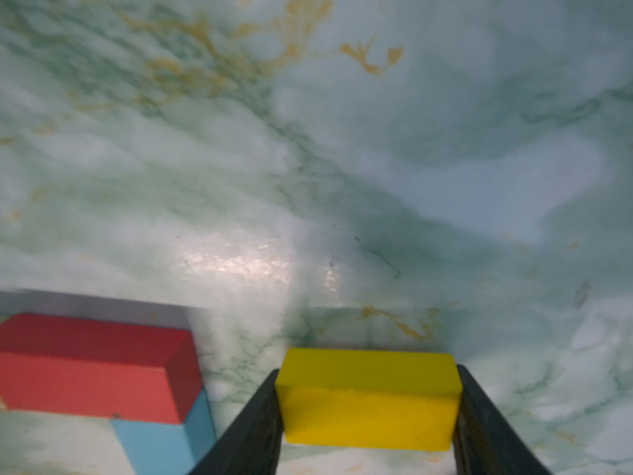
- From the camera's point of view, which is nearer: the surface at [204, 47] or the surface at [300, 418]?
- the surface at [204, 47]
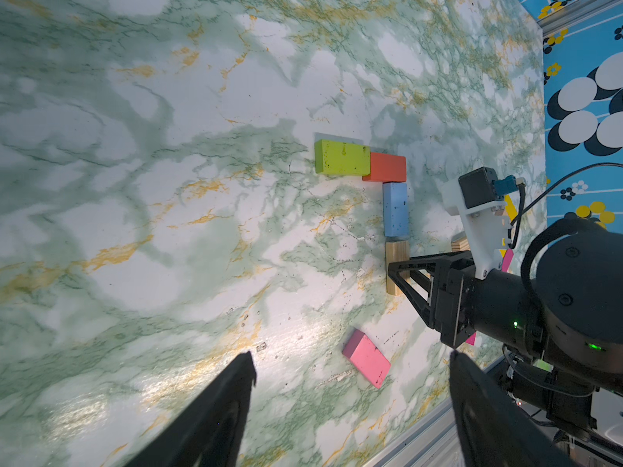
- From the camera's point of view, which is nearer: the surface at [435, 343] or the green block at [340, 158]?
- the green block at [340, 158]
